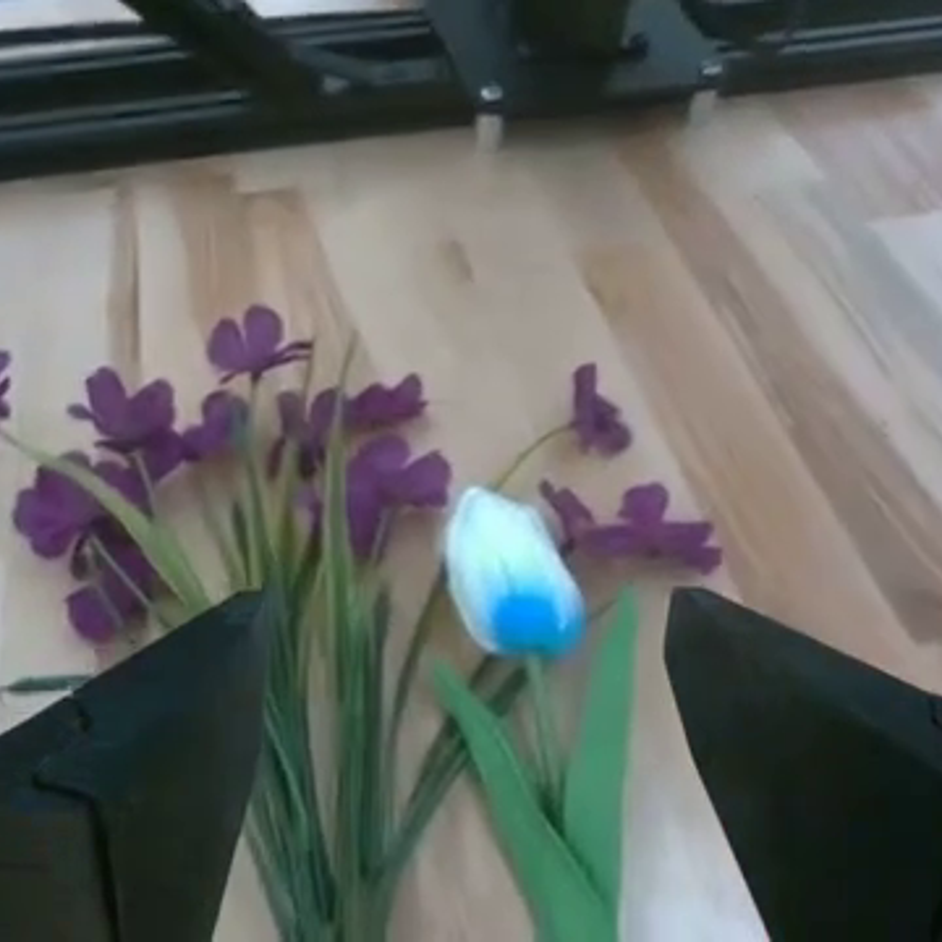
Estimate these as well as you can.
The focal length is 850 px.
Q: If the gripper sweeps from the far right of the camera view to the far left, does it pass the bloom @ 249,351 after or before passing its current position?
(A) after
(B) before
A: A
Q: In a mirrored copy of the camera image, which side of the bloom @ 249,351 would the white-blue tulip @ 511,584 appear on: left or right?
(A) left
(B) right
A: A
Q: In OpenGL-style texture coordinates with v = 0 at the bottom of the image, which has the smaller v, the bloom @ 249,351 or the white-blue tulip @ 511,584?
(A) the white-blue tulip
(B) the bloom
A: A
Q: If a horizontal line sweeps down the photo from its top edge, which would it touch first, the bloom @ 249,351 or the white-blue tulip @ 511,584?
(A) the white-blue tulip
(B) the bloom
A: B
